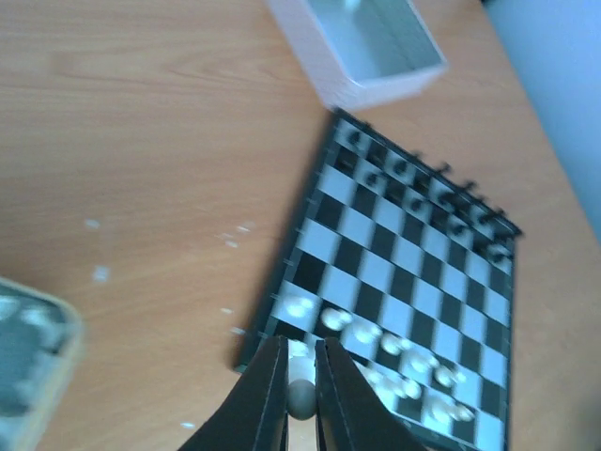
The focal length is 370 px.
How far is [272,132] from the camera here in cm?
36.9

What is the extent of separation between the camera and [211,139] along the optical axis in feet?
1.10

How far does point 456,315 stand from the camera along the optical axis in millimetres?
371

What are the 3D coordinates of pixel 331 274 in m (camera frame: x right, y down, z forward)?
(0.030, 0.042, 0.325)

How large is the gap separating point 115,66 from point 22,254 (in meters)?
0.18

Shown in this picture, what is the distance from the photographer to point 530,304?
0.45 meters

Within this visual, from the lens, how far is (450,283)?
38.2cm

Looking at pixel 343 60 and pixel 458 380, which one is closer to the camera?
pixel 458 380

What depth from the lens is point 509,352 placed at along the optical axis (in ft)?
1.27

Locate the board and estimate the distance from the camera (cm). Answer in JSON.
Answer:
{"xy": [404, 254], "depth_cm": 36.8}

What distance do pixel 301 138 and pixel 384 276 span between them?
163 millimetres

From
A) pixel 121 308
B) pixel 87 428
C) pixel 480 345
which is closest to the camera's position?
pixel 87 428

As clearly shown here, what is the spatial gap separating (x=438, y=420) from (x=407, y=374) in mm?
48

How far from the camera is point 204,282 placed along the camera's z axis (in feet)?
0.96

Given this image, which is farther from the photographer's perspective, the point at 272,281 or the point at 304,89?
the point at 304,89

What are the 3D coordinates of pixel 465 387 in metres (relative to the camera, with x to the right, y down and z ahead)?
(0.159, 0.153, 0.346)

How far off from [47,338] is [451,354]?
0.34 metres

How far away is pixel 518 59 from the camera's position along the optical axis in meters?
0.70
